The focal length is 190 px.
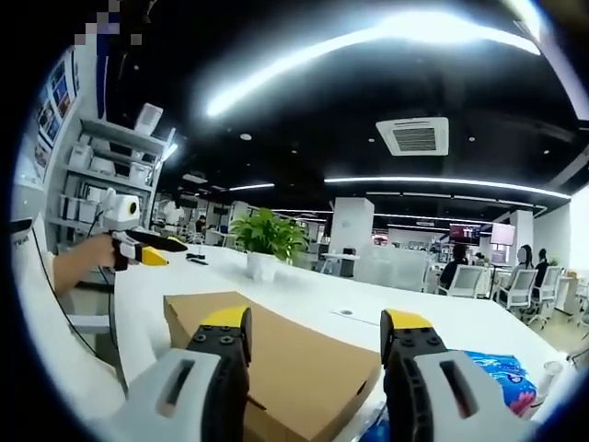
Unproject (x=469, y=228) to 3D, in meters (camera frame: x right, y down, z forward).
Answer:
(2.728, 0.066, 2.492)

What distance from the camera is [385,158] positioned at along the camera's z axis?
313.7 cm

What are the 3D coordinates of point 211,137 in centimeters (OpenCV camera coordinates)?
(-191.3, -167.8, 308.6)

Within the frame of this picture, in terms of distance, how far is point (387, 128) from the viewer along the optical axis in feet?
6.971

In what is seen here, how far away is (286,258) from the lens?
0.843 metres

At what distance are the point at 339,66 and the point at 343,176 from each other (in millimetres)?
2829

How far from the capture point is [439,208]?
4.724 m

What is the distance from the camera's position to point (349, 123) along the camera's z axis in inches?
95.29

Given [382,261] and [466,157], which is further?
[466,157]

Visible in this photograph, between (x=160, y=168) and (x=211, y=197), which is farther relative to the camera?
(x=211, y=197)

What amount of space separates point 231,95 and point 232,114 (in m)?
0.534

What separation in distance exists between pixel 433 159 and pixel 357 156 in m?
1.380

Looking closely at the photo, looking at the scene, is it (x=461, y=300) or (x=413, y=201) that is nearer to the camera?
(x=461, y=300)

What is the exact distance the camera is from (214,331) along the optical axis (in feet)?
0.242

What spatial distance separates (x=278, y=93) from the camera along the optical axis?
6.526 ft

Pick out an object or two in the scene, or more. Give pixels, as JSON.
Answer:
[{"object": "blue packet", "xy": [502, 378]}]

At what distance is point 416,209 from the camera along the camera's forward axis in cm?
498.1

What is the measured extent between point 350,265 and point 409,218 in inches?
91.74
